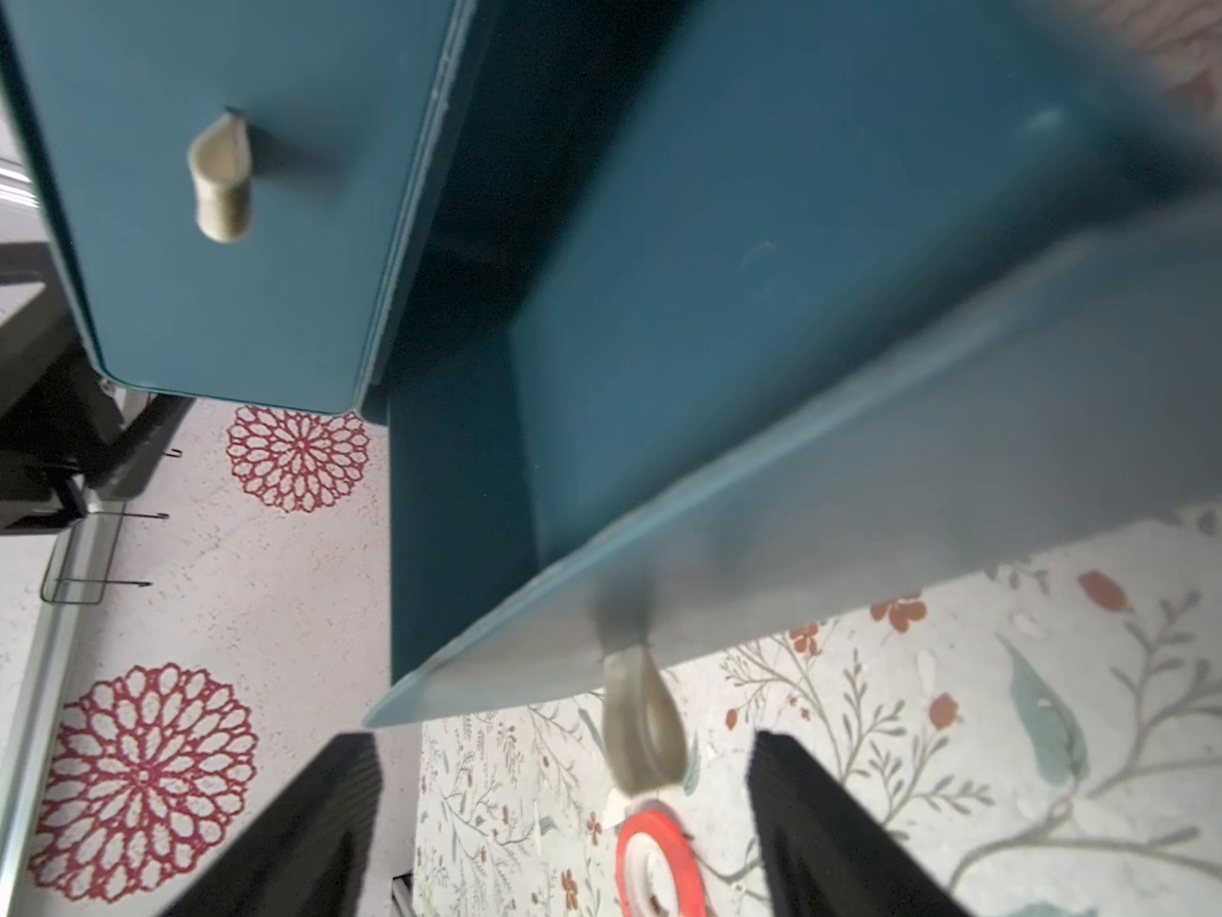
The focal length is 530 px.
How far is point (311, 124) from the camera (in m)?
0.109
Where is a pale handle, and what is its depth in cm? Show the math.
Pixel: (644, 729)
Endpoints: (602, 729), (676, 709)
Size in the image = √((676 - 602)² + (729 - 709)²) = 77 px
Actual size ≈ 1.4 cm
Depth = focal length × actual size / size in the image = 530 × 1.4 / 77 = 9.6 cm
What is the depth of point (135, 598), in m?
0.599
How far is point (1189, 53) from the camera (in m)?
0.121
